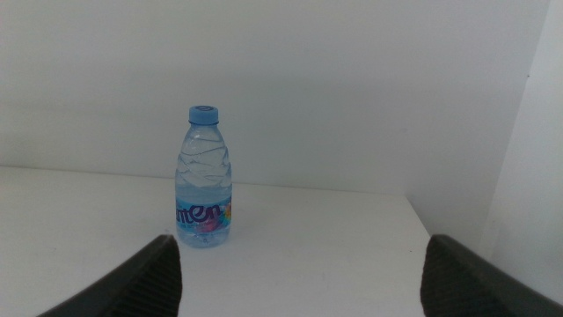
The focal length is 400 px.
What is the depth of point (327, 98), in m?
0.610
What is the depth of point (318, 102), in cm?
61.3
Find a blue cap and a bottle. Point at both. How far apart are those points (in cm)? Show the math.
Blue cap: pixel (204, 114), depth ≈ 43.2 cm
Bottle: pixel (204, 186), depth ≈ 44.6 cm
Offset in the image plane ≈ 7.9 cm
Depth offset = 44.6 - 43.2 = 1.4 cm
Distance = √(offset in the image plane² + depth offset²) = √(7.9² + 1.4²) = 8.0 cm
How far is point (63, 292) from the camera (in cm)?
37.9
